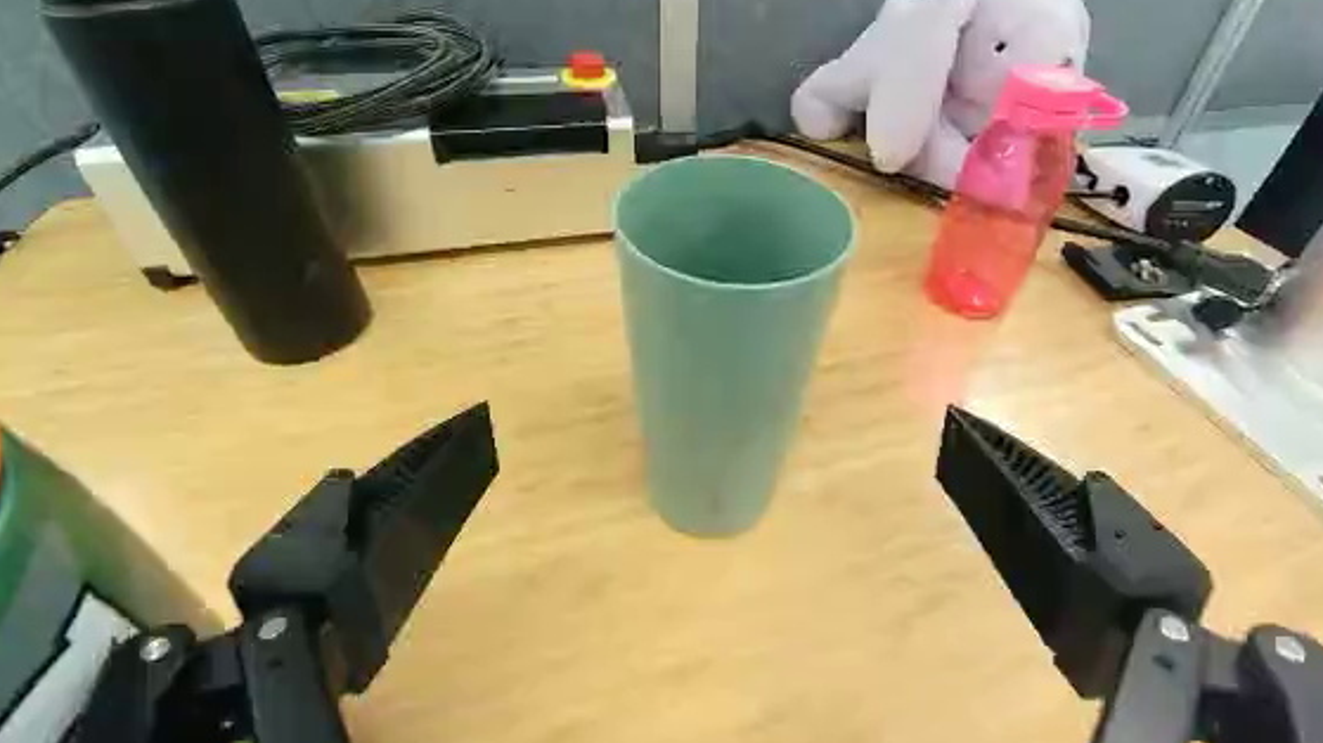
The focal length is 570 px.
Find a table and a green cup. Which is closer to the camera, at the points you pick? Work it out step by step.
Table: at (654, 720), depth ≈ 22.0 cm
Green cup: at (734, 315), depth ≈ 17.6 cm
Compare the depths: 17.6 < 22.0
Closer: green cup
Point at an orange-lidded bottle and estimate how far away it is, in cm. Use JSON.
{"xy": [81, 559], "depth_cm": 9.8}
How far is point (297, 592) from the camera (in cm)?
10.4
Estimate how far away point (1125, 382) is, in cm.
37.6
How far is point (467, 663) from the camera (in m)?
0.230
